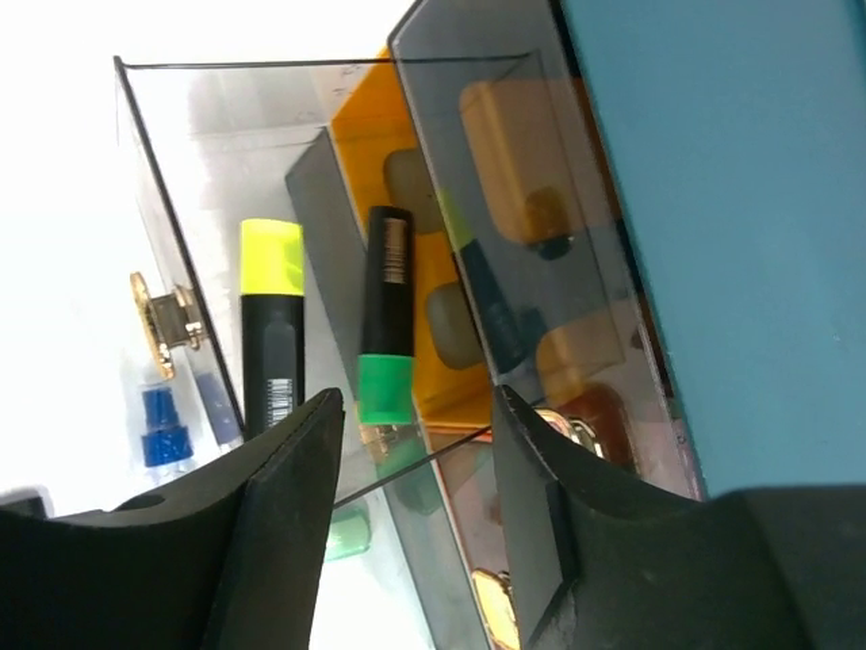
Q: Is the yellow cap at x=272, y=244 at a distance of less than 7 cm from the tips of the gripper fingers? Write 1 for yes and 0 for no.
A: 0
